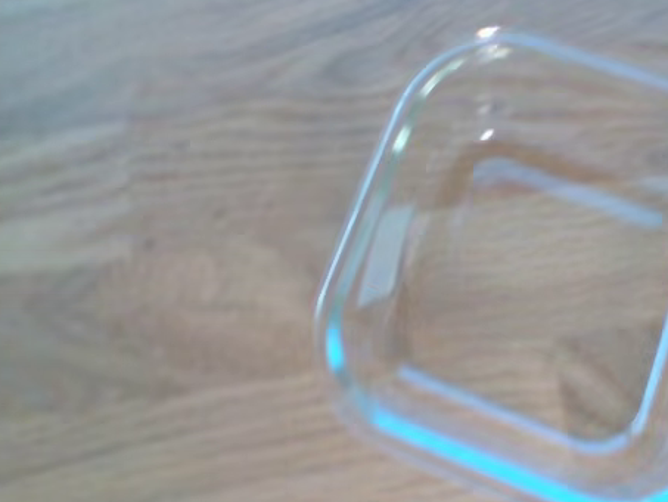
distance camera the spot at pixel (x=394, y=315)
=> 31.9 cm
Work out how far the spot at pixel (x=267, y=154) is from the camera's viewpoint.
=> 33.5 cm
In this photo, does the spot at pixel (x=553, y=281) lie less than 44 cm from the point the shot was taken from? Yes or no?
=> yes
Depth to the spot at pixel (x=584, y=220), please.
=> 31.4 cm
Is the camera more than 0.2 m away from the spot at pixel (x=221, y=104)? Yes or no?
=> yes
